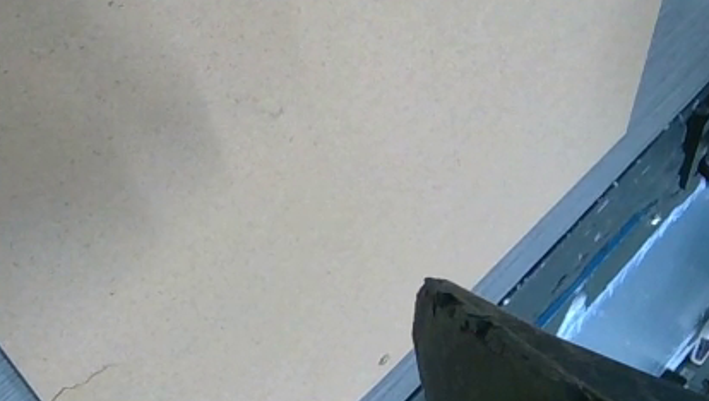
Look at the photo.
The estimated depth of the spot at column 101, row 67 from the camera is 0.141 m.
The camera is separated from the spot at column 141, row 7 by 0.142 m.
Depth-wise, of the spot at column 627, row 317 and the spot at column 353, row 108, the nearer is the spot at column 353, row 108.
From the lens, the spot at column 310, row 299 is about 0.248 m away.
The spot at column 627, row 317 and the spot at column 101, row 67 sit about 0.571 m from each other.
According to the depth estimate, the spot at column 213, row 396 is 0.232 m from the camera.
